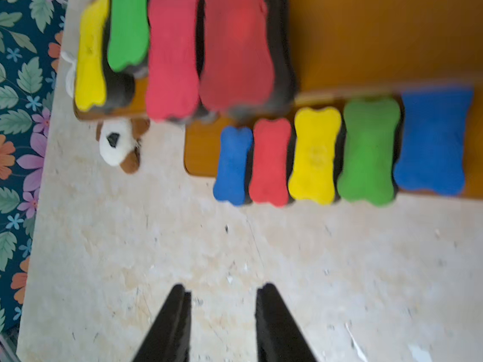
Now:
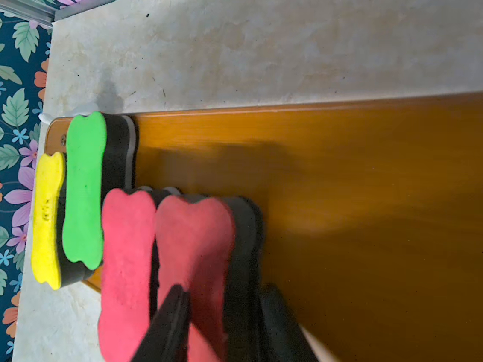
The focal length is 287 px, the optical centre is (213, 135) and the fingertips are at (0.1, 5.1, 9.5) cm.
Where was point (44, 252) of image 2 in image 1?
[89, 78]
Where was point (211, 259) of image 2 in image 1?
out of view
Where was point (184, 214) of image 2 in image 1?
out of view
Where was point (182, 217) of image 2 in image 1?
out of view
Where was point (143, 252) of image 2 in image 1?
[188, 13]
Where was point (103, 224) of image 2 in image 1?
[149, 17]
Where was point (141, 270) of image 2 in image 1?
[187, 27]
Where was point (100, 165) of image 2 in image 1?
out of view
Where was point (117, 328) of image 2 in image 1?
[166, 86]
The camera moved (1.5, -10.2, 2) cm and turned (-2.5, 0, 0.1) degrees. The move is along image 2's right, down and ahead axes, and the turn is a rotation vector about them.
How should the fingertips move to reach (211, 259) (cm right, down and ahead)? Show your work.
Match in image 1: out of view, so can't triangulate
Depth ≈ 9.2 cm
Right of the camera ≈ -0.1 cm
Down from the camera ≈ 3.7 cm
Offset = (right, down, depth) - fingertips = (-0.1, 3.7, 9.2) - (0.1, 5.1, 9.5) = (-0.2, -1.4, -0.3) cm
Would the fingertips close on that exact spot? maybe
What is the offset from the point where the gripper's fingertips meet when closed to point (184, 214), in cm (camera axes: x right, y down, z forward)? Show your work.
Match in image 1: out of view, so can't triangulate
Depth ≈ 10.1 cm
Right of the camera ≈ -1.0 cm
Down from the camera ≈ 2.6 cm
Offset = (right, down, depth) - fingertips = (-1.0, 2.6, 10.1) - (0.1, 5.1, 9.5) = (-1.1, -2.5, 0.6) cm
Would the fingertips close on that exact spot? no
